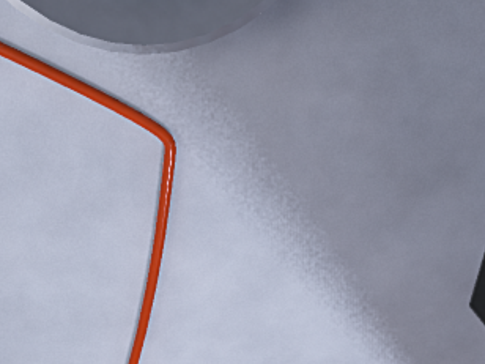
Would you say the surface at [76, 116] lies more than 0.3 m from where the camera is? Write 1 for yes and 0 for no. 0
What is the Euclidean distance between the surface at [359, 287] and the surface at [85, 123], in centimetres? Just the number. 16.1
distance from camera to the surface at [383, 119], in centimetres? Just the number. 23.9
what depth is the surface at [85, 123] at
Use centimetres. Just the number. 21.7
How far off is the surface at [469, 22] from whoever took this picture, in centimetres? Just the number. 22.7
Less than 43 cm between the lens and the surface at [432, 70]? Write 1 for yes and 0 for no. 1
